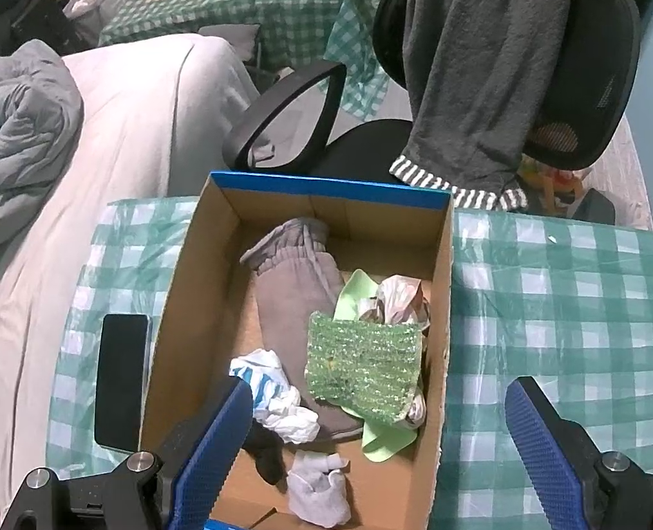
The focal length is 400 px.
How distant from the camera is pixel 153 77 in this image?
999 millimetres

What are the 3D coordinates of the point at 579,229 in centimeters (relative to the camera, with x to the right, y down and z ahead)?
(30.5, -4.6, 40.9)

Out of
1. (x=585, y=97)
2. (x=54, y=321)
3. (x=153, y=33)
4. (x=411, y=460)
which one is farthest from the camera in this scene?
(x=153, y=33)

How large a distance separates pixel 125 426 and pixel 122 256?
216 millimetres

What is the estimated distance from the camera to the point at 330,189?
0.350 meters

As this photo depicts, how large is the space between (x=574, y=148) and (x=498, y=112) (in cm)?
14.6

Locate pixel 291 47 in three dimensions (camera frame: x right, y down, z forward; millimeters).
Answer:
(-168, -892, 1450)

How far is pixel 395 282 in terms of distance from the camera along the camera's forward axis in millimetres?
366

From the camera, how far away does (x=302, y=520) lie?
1.045 ft

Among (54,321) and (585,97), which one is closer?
(585,97)

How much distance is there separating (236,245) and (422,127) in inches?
18.23

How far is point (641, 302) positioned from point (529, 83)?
38.6cm

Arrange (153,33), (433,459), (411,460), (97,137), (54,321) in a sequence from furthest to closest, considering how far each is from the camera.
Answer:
(153,33), (97,137), (54,321), (411,460), (433,459)

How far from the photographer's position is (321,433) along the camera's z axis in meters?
0.350

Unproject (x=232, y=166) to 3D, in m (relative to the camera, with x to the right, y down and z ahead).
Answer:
(-0.155, -0.160, 0.621)

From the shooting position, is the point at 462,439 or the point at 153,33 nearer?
the point at 462,439

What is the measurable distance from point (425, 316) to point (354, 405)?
11.5cm

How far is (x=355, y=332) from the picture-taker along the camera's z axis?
325 mm

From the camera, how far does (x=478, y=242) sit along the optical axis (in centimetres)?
42.1

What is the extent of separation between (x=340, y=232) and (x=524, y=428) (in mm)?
341

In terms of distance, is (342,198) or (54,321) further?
(54,321)

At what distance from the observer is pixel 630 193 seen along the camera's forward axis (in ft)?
2.598

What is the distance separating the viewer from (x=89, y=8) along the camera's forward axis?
136.7 centimetres
